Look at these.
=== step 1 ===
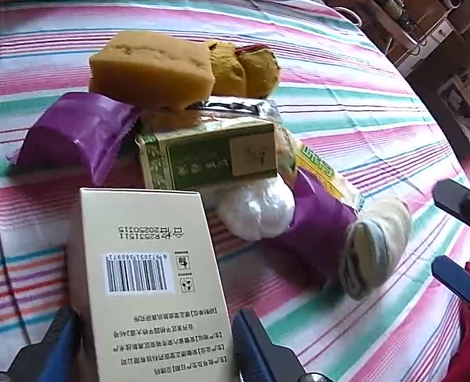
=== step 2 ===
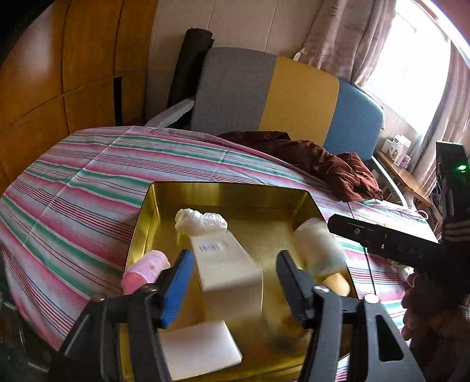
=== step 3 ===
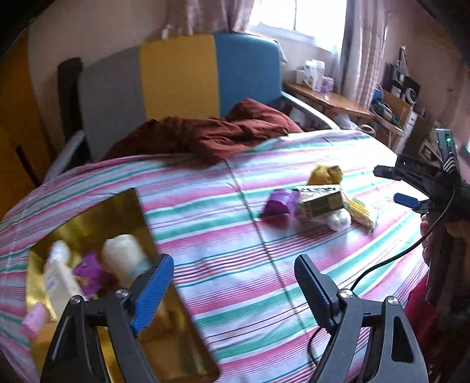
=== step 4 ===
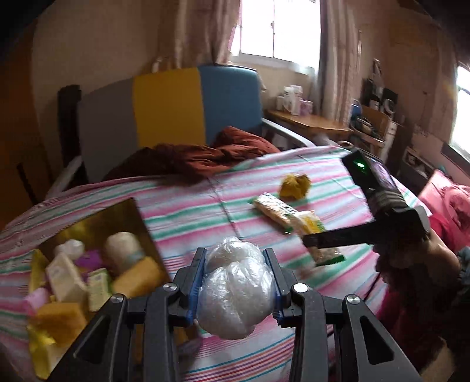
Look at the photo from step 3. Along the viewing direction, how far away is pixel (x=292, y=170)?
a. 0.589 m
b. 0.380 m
b

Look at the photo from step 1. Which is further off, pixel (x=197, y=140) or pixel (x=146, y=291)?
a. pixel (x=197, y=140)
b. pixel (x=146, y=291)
a

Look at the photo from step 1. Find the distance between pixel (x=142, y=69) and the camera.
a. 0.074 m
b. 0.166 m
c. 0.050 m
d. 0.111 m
b

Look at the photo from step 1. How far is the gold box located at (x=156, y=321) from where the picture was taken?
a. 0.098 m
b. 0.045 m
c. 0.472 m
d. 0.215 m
a

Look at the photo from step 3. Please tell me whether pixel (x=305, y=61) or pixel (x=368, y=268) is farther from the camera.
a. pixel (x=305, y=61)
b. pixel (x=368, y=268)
a

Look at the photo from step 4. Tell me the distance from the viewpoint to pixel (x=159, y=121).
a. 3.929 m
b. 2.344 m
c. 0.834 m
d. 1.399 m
c

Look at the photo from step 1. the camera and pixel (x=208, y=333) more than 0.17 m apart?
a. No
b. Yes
a

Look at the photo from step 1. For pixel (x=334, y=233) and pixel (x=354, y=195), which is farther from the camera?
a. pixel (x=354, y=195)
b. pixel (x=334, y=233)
a

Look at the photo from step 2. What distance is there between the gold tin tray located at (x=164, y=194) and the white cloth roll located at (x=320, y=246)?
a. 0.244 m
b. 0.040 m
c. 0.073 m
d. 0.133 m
a

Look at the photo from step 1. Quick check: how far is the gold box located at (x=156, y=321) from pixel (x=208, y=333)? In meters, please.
0.018 m

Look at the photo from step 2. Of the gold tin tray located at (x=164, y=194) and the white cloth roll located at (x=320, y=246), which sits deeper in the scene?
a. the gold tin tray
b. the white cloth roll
a

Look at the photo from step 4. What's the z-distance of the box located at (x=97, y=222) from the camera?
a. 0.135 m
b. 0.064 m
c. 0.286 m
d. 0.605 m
c

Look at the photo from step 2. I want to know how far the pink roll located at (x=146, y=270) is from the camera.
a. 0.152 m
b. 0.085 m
a

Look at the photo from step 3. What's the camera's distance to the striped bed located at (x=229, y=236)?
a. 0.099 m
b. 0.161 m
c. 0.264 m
c

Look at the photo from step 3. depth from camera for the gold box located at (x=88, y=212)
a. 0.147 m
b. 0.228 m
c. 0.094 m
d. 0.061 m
b

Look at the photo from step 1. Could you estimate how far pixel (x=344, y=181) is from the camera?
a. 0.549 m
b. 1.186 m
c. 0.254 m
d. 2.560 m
c

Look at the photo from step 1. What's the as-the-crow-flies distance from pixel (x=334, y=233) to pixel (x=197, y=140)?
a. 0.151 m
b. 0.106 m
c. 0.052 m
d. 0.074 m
b

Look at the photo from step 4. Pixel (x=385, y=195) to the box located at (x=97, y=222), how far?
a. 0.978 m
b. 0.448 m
b

